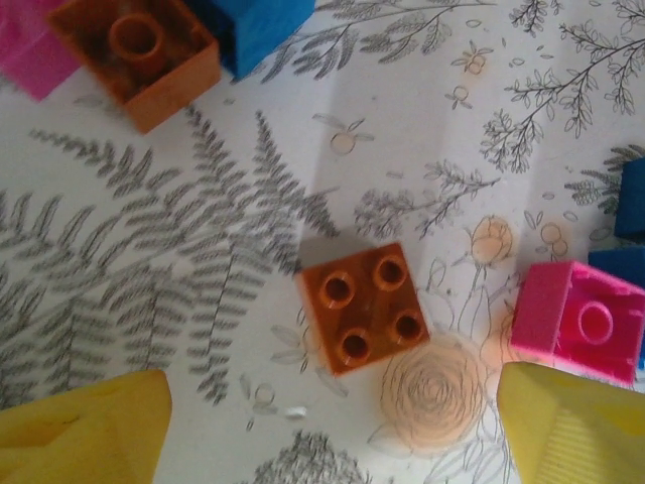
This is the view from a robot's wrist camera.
how much sideways and how much vertical for the gripper to target the orange lego near <363, 308>
Answer in centimeters. A rough figure will do.
Right: 1 centimetre, up: 1 centimetre.
In this picture, the pink lego near <579, 323> is left of the gripper or right?
Right.
Along the approach vector, what's the offset from the TCP to the pink lego near <579, 323> in centimeters? A rough figure will do.
~3 centimetres.
Would the orange lego near <363, 308> remain out ahead of the end effector after it moves 4 centimetres forward?
Nope.
